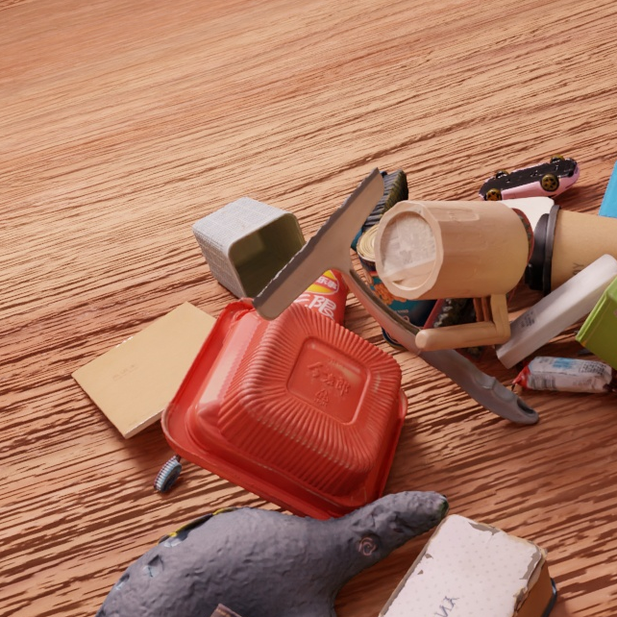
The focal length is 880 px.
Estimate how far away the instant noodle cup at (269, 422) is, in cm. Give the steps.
Edge pixels: (192, 361), (393, 461)
True span parallel to the image plane: about 17.8 cm
Span in pixels = sqrt((393 - 192)^2 + (461 - 361)^2) = 225 px
Distance = focal length * true span / span in pixels = 880 * 17.8 / 225 = 69.6 cm
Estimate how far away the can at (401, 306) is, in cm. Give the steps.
Edge pixels: (357, 239), (426, 326)
True span parallel to the image plane: about 10.9 cm
Span in pixels = sqrt((426 - 357)^2 + (326 - 239)^2) = 111 px
Distance = focal length * true span / span in pixels = 880 * 10.9 / 111 = 86.4 cm
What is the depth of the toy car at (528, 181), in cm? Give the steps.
Edge pixels: (479, 195), (579, 170)
True span parallel to the image plane: about 12.1 cm
Span in pixels = sqrt((579 - 479)^2 + (195 - 170)^2) = 103 px
Distance = focal length * true span / span in pixels = 880 * 12.1 / 103 = 103.4 cm
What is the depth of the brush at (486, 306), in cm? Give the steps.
Edge pixels: (525, 214), (422, 349)
True span parallel to the image plane: about 15.8 cm
Span in pixels = sqrt((525 - 422)^2 + (349 - 214)^2) = 170 px
Distance = focal length * true span / span in pixels = 880 * 15.8 / 170 = 81.8 cm
